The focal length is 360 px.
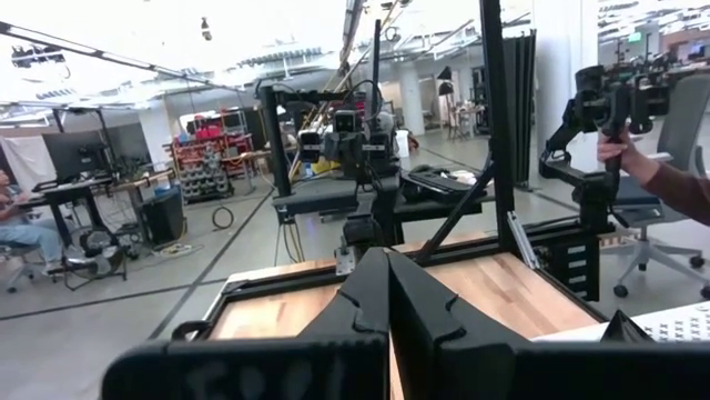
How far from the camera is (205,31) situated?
471.8 centimetres

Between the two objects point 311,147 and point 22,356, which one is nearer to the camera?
point 311,147

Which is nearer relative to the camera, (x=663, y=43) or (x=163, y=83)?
(x=663, y=43)

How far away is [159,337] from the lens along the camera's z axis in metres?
2.385

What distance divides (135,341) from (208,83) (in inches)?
143.44

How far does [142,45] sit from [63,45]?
0.834m

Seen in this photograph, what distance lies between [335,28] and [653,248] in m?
4.352

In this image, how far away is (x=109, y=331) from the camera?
2.673 metres

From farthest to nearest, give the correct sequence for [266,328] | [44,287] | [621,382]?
[44,287]
[266,328]
[621,382]

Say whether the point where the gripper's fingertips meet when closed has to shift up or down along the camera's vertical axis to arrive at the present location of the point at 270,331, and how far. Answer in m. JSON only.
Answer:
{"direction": "down", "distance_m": 0.235}

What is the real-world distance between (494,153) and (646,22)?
4165mm

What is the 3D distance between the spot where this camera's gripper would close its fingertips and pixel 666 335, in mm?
360

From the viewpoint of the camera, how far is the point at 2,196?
340.2 cm

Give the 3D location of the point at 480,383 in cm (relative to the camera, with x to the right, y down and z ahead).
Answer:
(1.6, 2.3, 4.6)

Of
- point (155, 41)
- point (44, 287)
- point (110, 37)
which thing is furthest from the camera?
point (155, 41)

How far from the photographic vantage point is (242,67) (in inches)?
194.68

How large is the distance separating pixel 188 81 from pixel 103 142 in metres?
1.485

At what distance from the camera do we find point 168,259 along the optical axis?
3.916 meters

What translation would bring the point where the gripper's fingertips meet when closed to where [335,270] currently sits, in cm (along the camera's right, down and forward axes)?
(-6.7, 15.0, 80.0)

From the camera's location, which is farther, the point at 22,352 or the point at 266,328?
the point at 22,352

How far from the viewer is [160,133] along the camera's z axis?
5.029 meters

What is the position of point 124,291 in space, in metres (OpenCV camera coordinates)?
(-2.163, 0.818, 3.300)

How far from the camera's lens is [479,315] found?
0.223ft

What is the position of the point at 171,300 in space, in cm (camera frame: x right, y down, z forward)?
(-155.0, 80.6, 296.3)

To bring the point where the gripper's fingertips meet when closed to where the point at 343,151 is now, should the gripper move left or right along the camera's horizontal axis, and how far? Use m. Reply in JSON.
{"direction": "left", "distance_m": 0.041}

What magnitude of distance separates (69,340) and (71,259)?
1488 mm

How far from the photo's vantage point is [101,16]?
4.167 m
